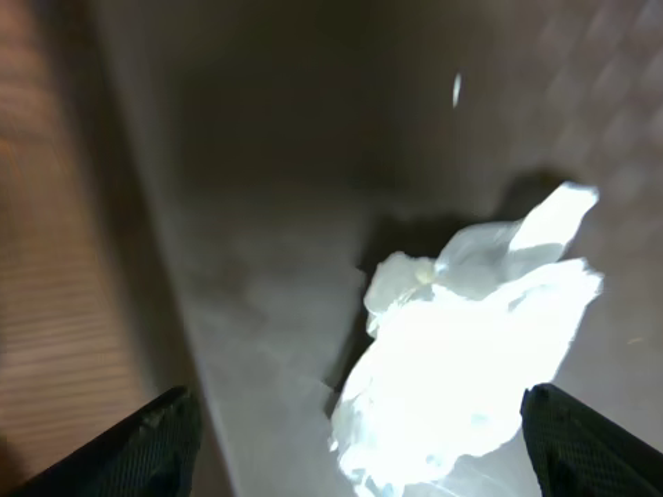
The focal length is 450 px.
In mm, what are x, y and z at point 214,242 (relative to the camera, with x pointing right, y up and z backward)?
(-40, 2, -159)

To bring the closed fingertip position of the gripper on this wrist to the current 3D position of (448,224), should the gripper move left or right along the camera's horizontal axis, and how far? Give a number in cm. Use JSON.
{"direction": "right", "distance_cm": 3.6}

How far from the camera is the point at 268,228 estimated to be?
158 millimetres

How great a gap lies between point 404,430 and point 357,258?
0.06m

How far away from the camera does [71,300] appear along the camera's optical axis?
0.16 metres

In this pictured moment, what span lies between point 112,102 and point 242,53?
0.150 feet

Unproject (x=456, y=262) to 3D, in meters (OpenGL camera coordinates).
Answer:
(0.042, -0.005, -0.147)

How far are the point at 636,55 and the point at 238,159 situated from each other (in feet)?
0.47

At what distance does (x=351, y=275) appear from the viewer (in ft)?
0.53

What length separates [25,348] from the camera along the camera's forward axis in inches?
6.46

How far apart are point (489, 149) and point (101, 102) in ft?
0.43

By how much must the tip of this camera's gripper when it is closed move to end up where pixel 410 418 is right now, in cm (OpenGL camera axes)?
(2.1, -2.3, -5.4)

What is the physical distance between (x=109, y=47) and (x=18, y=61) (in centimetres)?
3.0

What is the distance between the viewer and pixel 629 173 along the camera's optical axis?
15.5cm

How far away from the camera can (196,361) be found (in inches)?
6.44

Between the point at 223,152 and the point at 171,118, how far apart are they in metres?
0.02

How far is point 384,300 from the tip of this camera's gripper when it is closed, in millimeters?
57

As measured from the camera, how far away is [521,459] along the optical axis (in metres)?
0.17

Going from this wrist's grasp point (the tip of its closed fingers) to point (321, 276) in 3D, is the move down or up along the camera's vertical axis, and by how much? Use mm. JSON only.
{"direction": "up", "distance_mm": 24}

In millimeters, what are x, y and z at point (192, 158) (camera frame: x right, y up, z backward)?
(-47, 31, -155)

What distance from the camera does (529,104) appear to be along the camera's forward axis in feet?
0.50

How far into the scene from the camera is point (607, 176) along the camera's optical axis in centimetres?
15.5
